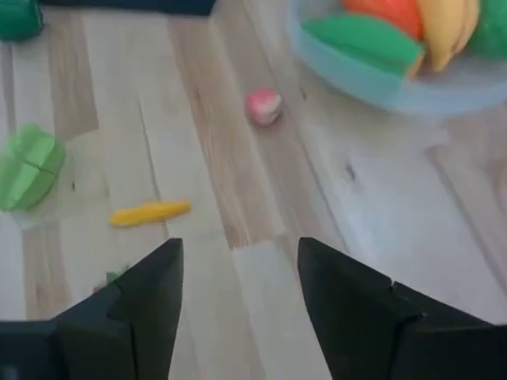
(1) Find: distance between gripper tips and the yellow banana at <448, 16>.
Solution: 23.7 cm.
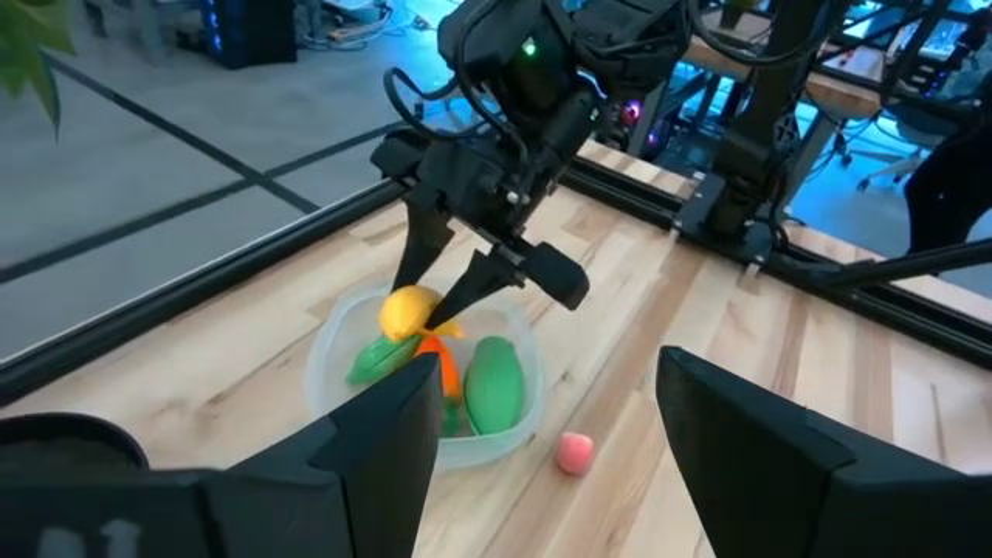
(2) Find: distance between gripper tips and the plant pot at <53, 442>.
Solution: 28.2 cm.
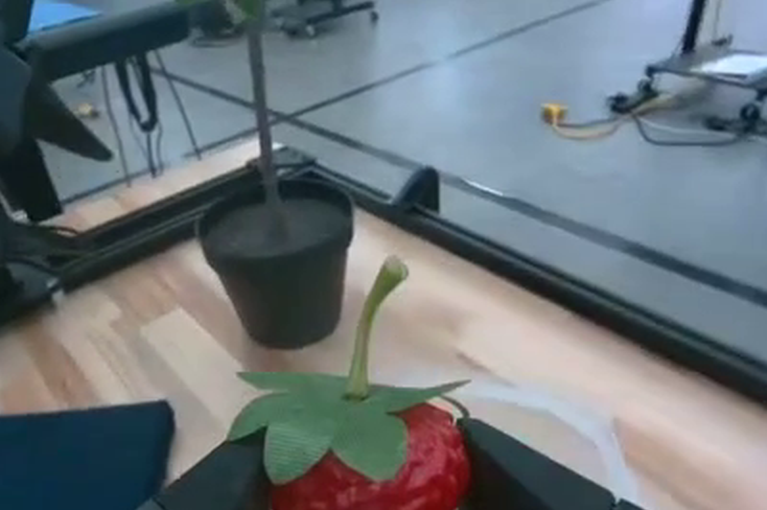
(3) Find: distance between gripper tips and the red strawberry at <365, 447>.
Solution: 1.6 cm.
